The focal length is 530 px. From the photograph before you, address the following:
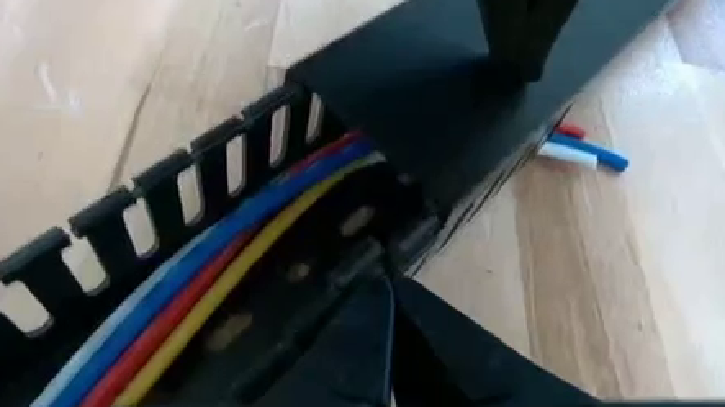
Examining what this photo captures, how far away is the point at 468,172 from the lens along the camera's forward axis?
11.0 cm

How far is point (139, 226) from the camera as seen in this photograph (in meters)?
0.14

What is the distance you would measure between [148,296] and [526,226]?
0.351 ft

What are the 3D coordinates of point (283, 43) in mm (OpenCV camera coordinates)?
(-28, -57, 188)

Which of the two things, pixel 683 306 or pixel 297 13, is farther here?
pixel 297 13

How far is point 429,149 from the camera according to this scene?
11.1 cm

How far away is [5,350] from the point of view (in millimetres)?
107

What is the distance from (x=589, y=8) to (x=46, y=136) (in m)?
0.16

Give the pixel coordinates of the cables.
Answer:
[205, 280]

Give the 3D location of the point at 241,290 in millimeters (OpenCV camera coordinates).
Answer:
(-30, 21, 128)

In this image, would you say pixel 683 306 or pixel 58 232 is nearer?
pixel 58 232

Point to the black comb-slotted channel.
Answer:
(66, 245)

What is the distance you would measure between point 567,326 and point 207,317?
0.09 m

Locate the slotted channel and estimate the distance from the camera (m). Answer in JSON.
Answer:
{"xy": [131, 265], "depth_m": 0.120}

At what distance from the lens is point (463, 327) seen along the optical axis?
8.0cm

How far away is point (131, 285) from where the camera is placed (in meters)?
0.12

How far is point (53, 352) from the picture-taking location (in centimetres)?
11.6

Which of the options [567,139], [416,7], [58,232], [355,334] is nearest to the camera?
[355,334]

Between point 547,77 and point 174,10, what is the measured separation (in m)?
0.13

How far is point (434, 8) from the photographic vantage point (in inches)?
5.26
